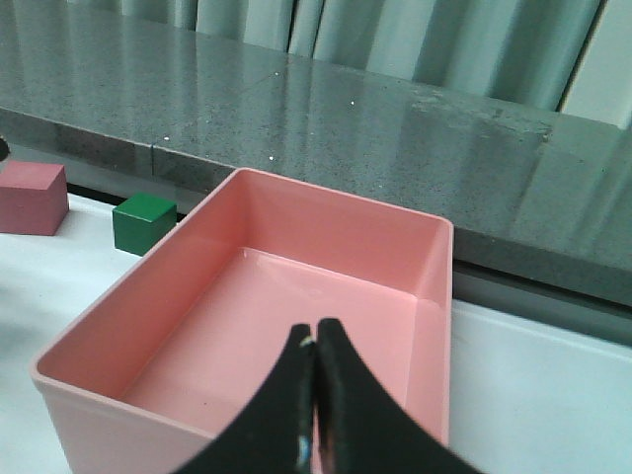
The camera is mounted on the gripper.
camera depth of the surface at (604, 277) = 50.2 cm
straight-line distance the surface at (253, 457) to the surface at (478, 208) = 53.9 cm
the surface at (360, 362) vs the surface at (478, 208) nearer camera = the surface at (360, 362)
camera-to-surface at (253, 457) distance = 6.4 cm
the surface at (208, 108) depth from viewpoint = 70.1 cm
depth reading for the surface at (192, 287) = 46.5 cm
